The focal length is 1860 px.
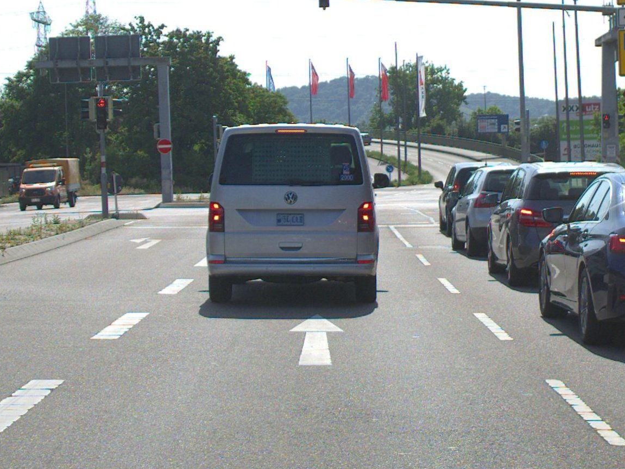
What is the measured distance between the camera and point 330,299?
20.9 meters

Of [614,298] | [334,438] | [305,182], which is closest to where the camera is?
[334,438]

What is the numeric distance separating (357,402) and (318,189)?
788cm

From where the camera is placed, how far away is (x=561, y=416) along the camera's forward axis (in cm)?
1120

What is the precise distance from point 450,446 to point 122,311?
912cm

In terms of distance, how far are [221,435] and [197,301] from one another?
403 inches

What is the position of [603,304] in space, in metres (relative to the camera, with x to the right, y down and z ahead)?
(2.33, 0.56, 14.89)

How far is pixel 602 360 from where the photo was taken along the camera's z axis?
14356 millimetres

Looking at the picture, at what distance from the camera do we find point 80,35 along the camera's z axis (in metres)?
74.7

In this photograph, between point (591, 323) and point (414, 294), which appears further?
point (414, 294)

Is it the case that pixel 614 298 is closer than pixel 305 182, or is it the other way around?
pixel 614 298

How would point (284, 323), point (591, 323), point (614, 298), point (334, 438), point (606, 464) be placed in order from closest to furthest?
point (606, 464), point (334, 438), point (614, 298), point (591, 323), point (284, 323)

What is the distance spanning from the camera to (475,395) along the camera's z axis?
12.1 m

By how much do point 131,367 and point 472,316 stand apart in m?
5.68

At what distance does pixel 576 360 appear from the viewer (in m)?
14.4

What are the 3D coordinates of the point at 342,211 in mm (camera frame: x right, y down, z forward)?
(316, -243, 19559)

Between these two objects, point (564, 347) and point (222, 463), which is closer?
point (222, 463)

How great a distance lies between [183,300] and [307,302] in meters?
1.41

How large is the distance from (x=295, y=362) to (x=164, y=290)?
8.41 m

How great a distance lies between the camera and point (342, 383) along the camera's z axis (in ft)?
42.1

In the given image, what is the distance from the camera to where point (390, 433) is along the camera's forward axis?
10594mm

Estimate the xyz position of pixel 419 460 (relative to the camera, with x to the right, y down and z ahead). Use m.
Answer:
(0.55, 1.15, 9.54)

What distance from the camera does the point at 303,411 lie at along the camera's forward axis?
11.3 meters
